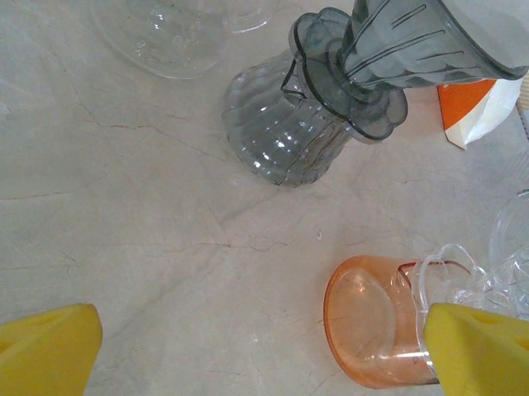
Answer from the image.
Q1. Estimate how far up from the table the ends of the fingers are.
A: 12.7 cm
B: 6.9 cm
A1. A

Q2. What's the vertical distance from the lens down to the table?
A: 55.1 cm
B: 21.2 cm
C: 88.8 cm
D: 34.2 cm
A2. B

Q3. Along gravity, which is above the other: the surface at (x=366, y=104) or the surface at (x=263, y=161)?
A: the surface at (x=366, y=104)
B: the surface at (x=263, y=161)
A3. A

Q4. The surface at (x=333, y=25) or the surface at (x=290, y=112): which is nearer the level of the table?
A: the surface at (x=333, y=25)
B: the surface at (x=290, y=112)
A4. B

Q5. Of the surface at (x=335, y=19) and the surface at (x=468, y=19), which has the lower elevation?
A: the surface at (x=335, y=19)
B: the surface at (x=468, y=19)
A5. A

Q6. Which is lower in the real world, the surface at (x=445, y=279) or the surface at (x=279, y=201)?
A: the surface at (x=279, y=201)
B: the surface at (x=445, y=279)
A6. A

